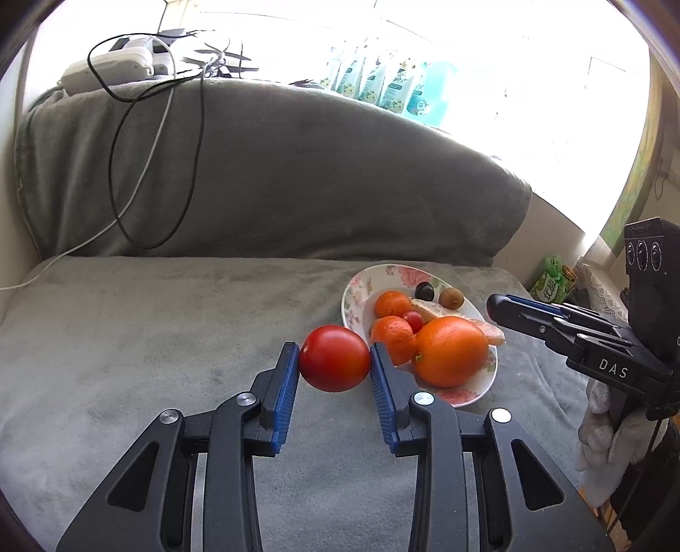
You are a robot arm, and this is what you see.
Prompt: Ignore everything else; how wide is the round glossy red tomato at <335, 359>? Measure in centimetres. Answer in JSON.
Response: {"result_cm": 3.1}

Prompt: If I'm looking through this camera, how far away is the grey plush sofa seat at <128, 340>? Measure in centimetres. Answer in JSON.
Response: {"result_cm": 16.8}

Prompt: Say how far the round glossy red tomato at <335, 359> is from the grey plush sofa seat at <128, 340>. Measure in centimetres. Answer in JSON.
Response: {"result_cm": 18.9}

